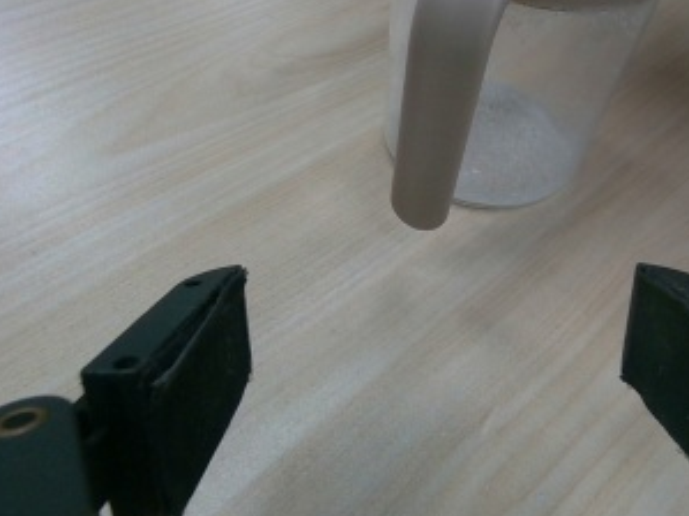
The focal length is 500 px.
Tell me the distance from the viewpoint to the surface at (171,282).
0.162 m
Could you tell me how far apart the surface at (14,185) and the jug seen at (510,130) really are?
0.169 m
Depth to the surface at (130,498), please.
0.068 m
Is the jug seen at (510,130) more remote from the camera than the surface at (14,185)?
no
Where along the depth axis is the surface at (141,187), counting from the camera?
0.185 m
At what distance from the camera does the surface at (24,72) appear?
0.224 m
How far is the surface at (676,17) from me, looking through this camera?
0.258 m
